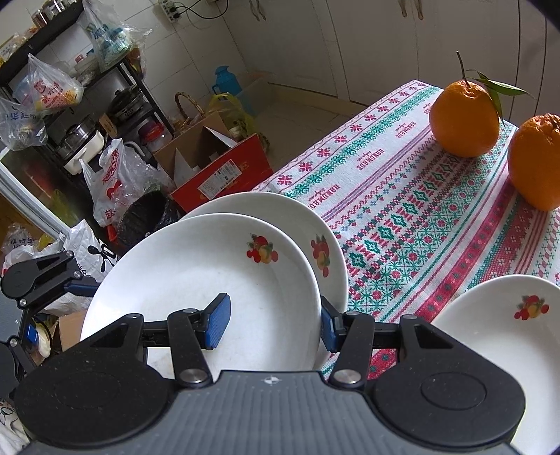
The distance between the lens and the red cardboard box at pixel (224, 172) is 74.2 centimeters.
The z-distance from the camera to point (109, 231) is 105.2 centimeters.
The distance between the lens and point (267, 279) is 16.2 centimeters.
